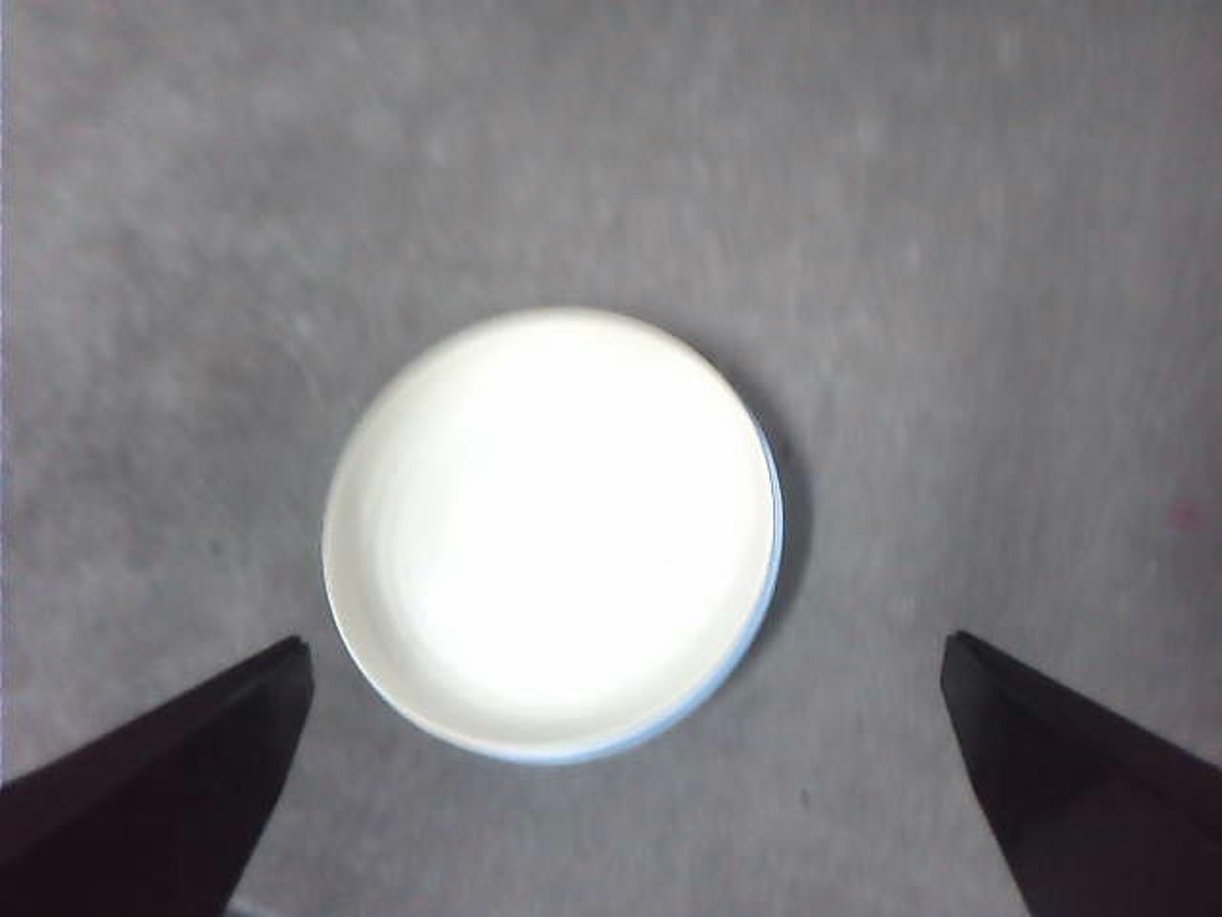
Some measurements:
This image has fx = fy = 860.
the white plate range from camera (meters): 0.405
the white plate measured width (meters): 0.202
